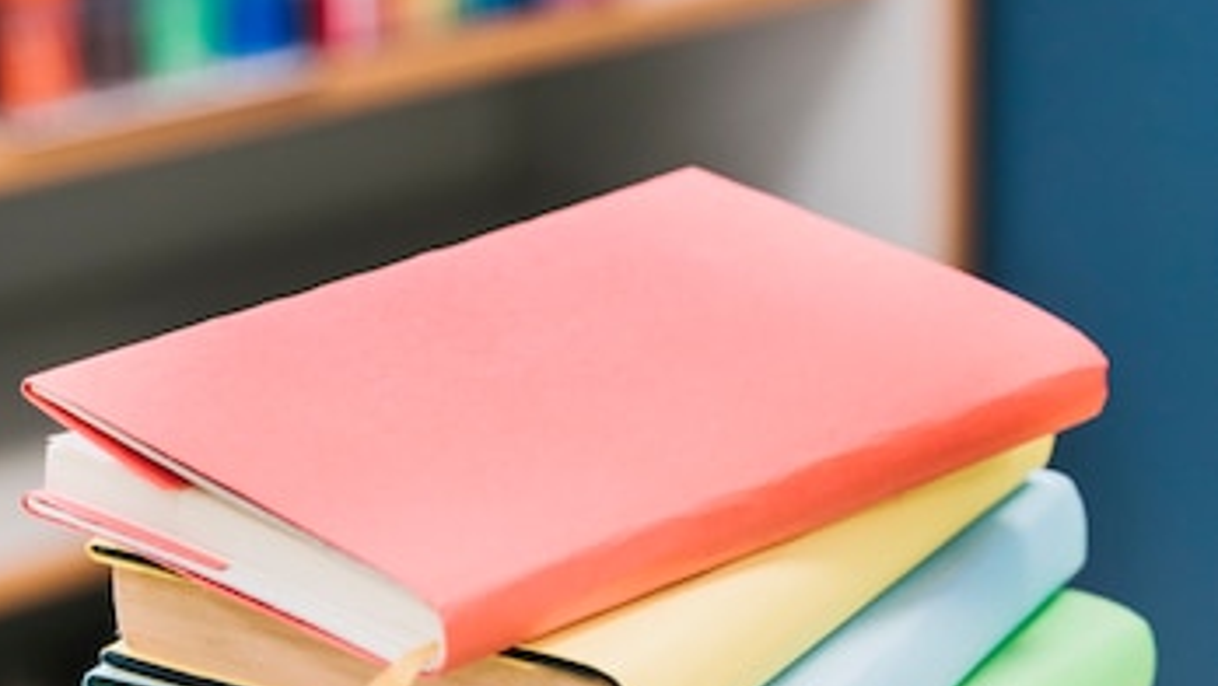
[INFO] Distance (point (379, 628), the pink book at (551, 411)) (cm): 7.5
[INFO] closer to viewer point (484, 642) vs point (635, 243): point (484, 642)
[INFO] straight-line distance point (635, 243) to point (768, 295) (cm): 3.3
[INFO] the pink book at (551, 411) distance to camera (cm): 95.8
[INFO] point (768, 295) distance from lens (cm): 101.3
